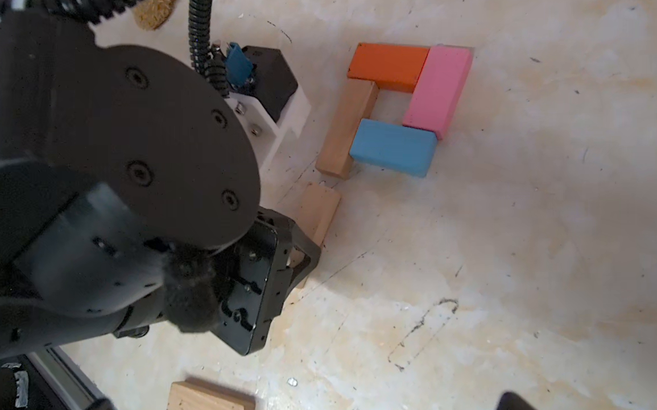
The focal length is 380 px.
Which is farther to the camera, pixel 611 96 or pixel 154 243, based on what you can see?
pixel 611 96

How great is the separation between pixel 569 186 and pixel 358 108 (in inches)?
5.88

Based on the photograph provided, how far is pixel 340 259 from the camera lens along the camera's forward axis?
291 millimetres

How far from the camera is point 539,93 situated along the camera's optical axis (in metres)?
0.27

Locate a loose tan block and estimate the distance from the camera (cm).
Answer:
(210,402), 28.6 cm

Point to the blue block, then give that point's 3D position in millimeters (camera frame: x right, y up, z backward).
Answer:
[394,147], at (46, 39, -283)

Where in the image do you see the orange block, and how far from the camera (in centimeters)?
[389,65], 30.2 centimeters

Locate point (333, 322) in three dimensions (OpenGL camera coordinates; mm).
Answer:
(2, -80, -280)

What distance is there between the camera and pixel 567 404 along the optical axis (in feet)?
0.71

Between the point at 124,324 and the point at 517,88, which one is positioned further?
the point at 517,88

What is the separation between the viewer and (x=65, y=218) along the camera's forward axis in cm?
8.3

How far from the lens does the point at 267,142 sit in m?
0.21

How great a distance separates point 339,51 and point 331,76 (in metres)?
0.02

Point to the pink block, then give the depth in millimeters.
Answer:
(439,90), 280 millimeters

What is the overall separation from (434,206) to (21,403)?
0.45 meters

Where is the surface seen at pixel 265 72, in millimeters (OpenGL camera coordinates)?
(-35, 67, -205)

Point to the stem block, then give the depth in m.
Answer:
(346, 129), 0.306 m

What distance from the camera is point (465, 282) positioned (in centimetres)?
25.3

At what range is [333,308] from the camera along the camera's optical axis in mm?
283

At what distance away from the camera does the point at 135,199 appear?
80 mm

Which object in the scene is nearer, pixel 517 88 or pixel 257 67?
pixel 257 67

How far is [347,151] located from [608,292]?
178mm
